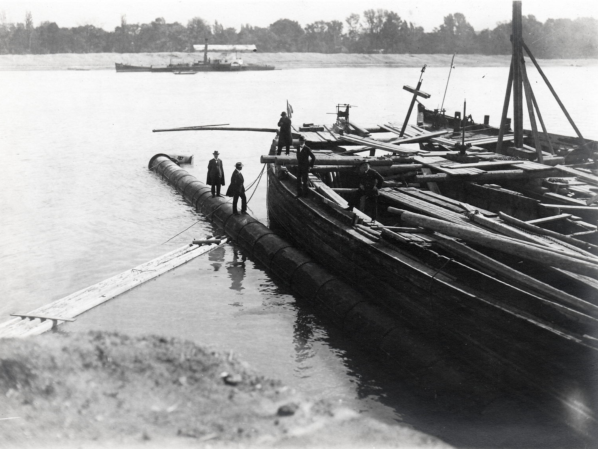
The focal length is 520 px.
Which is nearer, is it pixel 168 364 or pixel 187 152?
pixel 168 364

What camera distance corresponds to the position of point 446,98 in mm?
66434

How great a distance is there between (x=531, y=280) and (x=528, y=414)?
83.6 inches

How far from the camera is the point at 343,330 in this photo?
11.3 metres

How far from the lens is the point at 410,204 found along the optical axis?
1314 centimetres

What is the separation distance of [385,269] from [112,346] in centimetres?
578

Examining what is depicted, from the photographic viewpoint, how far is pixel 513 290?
27.1ft

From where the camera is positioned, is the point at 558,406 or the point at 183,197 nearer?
the point at 558,406

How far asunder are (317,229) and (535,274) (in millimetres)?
5743

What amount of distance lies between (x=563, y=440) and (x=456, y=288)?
2.72 m

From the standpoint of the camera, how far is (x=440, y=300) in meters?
9.35

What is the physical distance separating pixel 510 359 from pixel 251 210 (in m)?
14.9

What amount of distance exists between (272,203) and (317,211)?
490 cm

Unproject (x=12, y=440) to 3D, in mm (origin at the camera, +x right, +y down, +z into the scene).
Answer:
(-3983, 3003, 7157)

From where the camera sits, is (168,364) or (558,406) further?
(168,364)

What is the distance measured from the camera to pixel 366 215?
15951 millimetres

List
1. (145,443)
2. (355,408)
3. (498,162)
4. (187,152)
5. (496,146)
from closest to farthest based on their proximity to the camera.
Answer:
1. (145,443)
2. (355,408)
3. (498,162)
4. (496,146)
5. (187,152)

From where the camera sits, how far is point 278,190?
17291mm

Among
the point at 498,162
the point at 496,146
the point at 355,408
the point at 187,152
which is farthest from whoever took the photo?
the point at 187,152

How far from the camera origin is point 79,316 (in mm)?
11827

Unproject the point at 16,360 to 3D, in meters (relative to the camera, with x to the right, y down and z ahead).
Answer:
(-5.02, 2.41, 9.12)

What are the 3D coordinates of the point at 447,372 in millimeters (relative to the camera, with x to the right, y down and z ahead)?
(2588, 2575, 9033)

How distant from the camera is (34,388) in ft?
27.3
